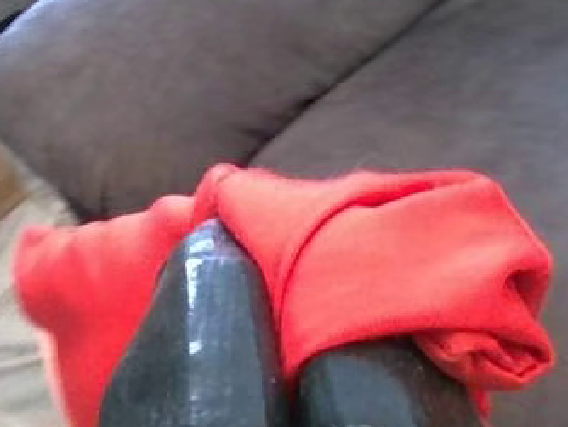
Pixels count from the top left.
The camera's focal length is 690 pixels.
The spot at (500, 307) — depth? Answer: 0.064 m
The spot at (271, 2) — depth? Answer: 0.657 m
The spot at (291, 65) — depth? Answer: 0.655 m
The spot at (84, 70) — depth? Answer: 0.581 m
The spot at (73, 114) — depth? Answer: 0.568 m
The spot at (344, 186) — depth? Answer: 0.075 m
